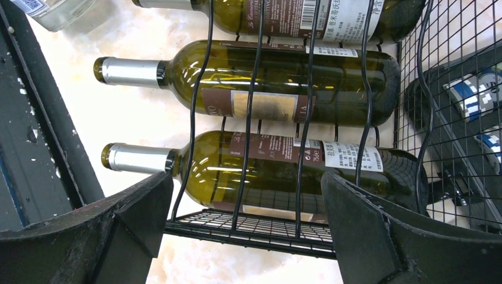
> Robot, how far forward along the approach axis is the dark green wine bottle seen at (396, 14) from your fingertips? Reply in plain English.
That'd be 6.4 in.
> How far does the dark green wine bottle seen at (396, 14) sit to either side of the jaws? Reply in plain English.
5.5 in right.
